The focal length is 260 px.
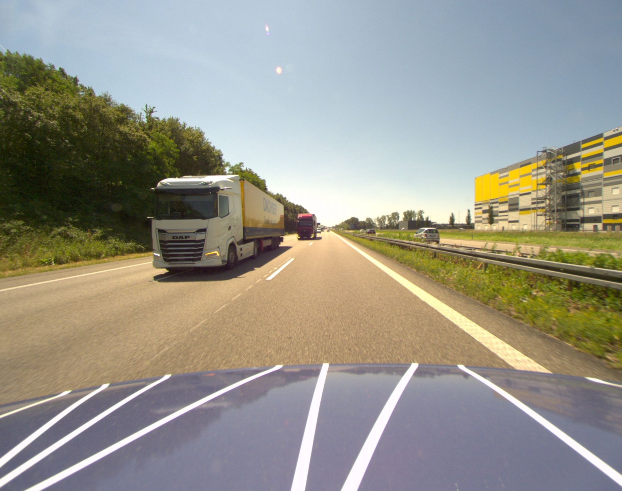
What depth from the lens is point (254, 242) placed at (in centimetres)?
1452

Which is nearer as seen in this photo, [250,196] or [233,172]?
[250,196]

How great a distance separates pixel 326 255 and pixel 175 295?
969 cm

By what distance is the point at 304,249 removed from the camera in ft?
68.9

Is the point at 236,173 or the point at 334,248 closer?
the point at 334,248

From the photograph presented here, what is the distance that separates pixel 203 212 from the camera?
468 inches

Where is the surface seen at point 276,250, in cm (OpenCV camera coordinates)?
(-278, 38, 2165)

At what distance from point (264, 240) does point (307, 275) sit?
33.6 feet

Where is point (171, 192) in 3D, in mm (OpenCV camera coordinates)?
(-5019, -1916, 9669)

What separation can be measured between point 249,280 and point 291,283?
1.64 metres

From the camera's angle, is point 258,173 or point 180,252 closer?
point 180,252

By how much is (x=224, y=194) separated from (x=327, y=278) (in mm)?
5169

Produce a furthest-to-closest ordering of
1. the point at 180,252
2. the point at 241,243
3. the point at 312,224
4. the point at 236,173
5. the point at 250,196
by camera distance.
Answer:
the point at 236,173 → the point at 312,224 → the point at 250,196 → the point at 241,243 → the point at 180,252

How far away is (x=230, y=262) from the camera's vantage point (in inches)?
420

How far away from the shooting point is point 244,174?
2119 inches

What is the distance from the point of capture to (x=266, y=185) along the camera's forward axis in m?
61.6

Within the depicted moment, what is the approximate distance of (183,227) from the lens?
31.2 ft

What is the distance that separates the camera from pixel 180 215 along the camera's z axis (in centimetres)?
1073

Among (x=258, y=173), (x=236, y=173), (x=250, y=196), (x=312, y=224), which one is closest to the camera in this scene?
(x=250, y=196)

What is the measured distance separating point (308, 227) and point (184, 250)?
96.9 feet

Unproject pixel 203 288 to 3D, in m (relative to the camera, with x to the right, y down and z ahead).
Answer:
(-3.13, 1.26, 7.98)

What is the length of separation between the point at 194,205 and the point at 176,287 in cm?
309

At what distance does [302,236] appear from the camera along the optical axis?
38.8m
